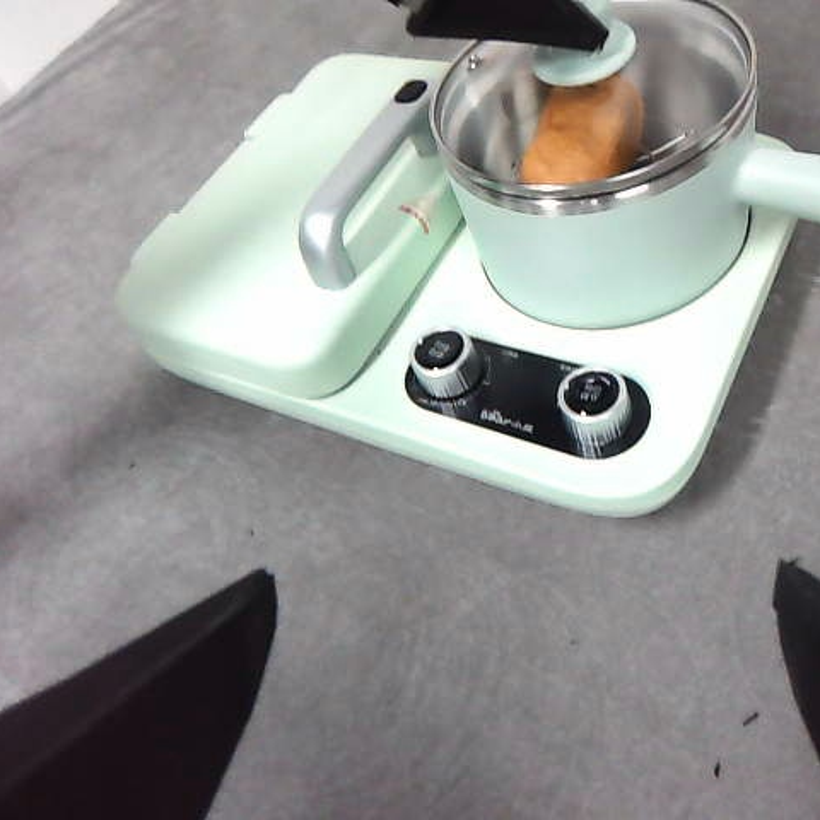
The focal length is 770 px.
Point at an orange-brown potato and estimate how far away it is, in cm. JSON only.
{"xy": [579, 127], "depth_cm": 37.0}
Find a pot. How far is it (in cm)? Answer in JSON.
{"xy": [614, 257], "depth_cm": 35.9}
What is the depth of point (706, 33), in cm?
37.7
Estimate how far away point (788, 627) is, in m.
0.116
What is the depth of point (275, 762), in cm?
36.4
